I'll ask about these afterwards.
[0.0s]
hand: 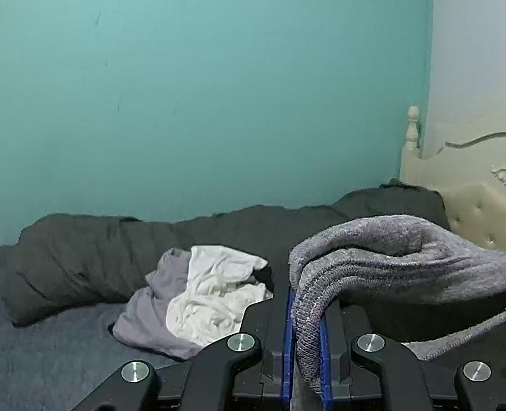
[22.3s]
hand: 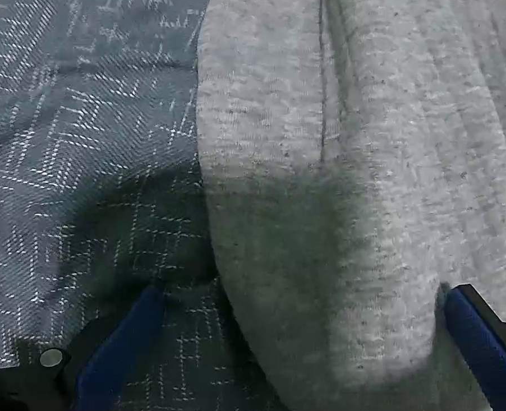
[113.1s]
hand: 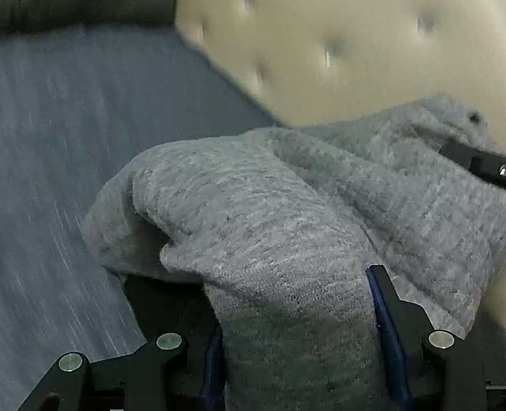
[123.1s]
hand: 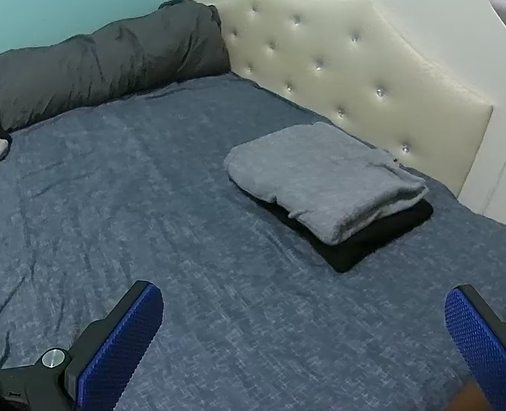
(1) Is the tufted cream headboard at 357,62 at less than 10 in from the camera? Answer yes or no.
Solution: No
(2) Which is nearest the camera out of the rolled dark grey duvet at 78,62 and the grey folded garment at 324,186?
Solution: The grey folded garment
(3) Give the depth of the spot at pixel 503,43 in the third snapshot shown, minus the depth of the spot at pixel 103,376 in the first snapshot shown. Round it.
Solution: -21 in
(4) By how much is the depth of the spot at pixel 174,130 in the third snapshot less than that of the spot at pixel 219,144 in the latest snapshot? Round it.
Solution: 14 in
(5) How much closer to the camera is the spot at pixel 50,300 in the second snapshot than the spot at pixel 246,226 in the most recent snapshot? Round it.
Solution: 19 in
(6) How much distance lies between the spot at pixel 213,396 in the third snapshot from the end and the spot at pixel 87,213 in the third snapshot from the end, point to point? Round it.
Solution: 3 in
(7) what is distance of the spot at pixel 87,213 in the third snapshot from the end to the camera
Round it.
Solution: 4 in
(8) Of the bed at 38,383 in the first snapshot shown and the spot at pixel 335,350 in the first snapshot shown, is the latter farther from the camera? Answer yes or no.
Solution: No
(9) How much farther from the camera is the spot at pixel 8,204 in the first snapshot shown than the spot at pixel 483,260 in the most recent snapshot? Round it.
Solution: 22 in
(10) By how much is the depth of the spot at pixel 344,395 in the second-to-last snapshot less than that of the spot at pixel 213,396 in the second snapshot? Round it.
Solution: 1 in
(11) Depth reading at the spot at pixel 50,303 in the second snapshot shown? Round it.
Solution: 4 in
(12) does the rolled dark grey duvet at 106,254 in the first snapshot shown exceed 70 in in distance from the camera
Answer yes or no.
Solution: No
